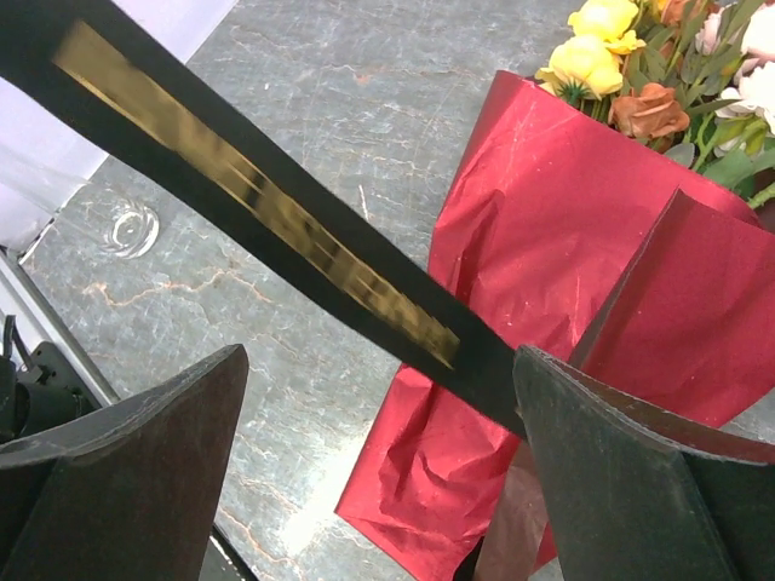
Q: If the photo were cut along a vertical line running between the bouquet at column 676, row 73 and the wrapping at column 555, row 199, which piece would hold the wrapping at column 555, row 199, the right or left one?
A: left
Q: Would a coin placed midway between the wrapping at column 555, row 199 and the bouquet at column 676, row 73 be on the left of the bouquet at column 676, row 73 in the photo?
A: yes
